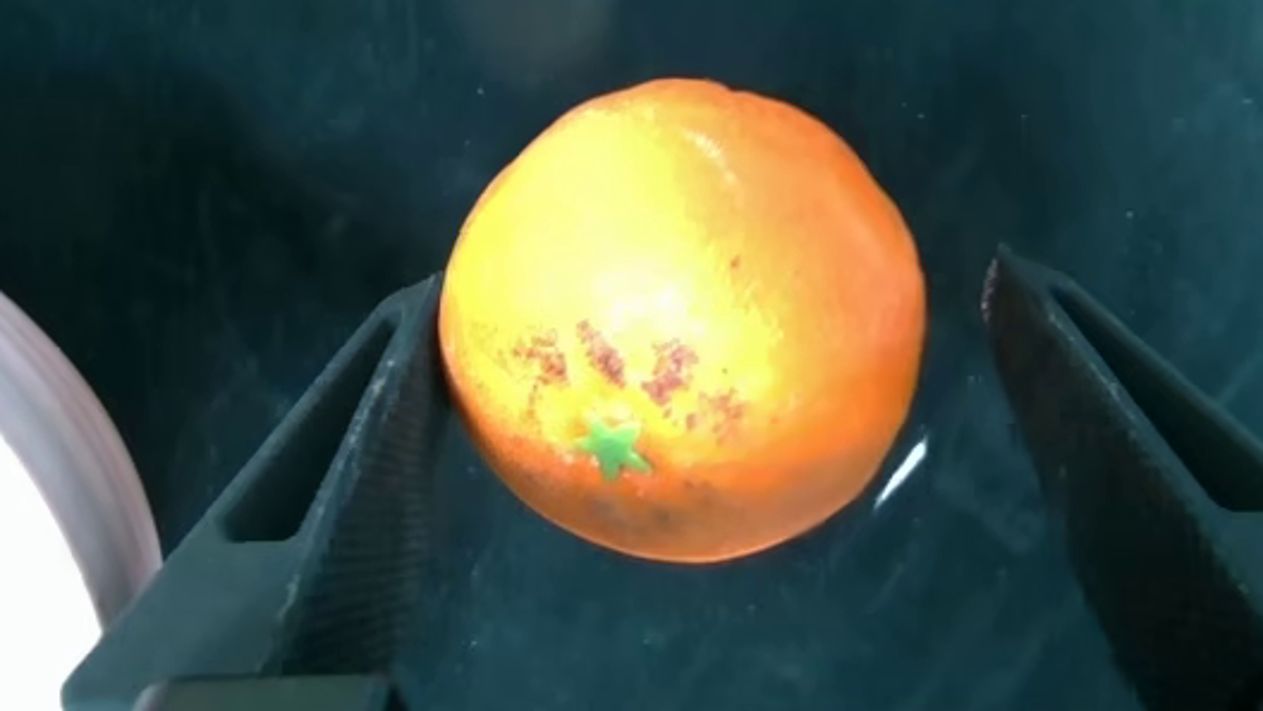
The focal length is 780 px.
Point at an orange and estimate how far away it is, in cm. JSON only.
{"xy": [685, 302], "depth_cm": 7.7}
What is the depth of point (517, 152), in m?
0.151
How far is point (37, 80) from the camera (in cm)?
12.9
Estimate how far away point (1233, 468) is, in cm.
8.1
